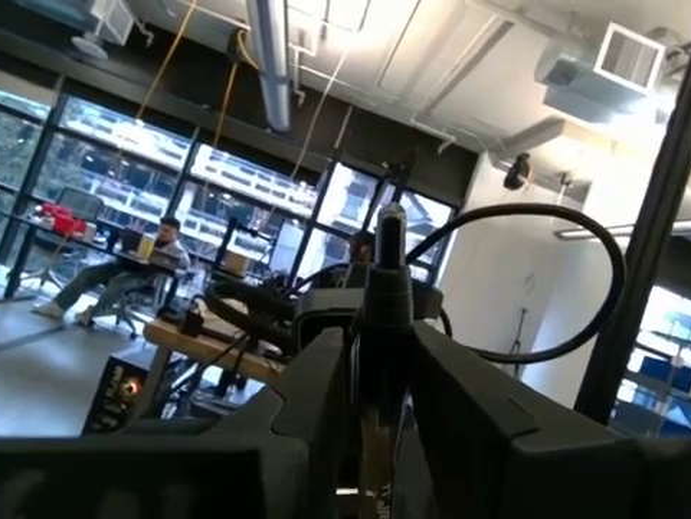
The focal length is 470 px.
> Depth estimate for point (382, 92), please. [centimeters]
~422.8 cm
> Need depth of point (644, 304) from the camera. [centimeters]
~62.5 cm
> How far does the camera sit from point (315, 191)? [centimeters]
~457.9 cm
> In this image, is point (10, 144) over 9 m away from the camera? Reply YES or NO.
NO
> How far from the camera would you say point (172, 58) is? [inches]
~170.3 in
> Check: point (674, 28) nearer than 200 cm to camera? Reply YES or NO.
NO
